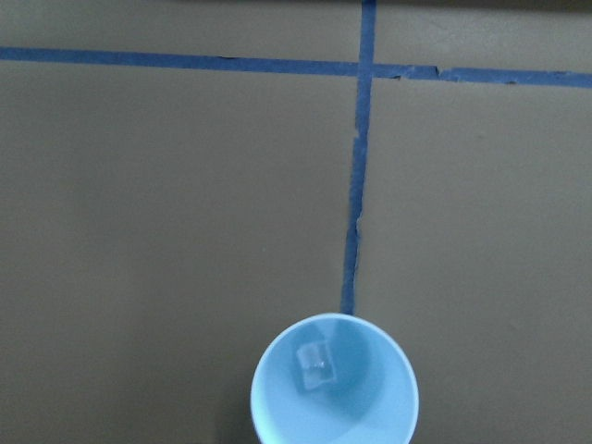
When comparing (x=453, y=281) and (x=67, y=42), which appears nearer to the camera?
(x=453, y=281)

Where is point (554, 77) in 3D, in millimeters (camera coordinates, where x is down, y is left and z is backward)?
(-95, -171, -283)

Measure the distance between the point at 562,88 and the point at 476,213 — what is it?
0.333 feet

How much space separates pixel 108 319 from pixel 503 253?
0.870ft

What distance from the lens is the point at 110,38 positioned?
0.30m

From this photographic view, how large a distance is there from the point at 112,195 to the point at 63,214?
1.45 inches

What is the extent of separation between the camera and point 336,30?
0.29 metres

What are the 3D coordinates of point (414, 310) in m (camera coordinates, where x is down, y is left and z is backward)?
(0.058, -0.076, -0.277)

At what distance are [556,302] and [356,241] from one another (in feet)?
0.43

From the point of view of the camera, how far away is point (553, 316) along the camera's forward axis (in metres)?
0.27

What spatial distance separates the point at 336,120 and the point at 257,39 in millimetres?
80

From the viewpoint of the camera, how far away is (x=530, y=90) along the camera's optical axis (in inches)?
11.16

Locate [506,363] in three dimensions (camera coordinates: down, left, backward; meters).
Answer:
(0.091, -0.133, -0.272)

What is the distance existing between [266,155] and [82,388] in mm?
200

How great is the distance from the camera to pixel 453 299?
277mm

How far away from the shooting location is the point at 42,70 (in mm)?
305

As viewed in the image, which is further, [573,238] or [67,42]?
[67,42]

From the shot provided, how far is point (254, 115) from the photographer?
293 mm

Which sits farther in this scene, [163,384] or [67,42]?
[67,42]

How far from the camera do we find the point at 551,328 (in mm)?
272

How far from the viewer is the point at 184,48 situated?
0.30m
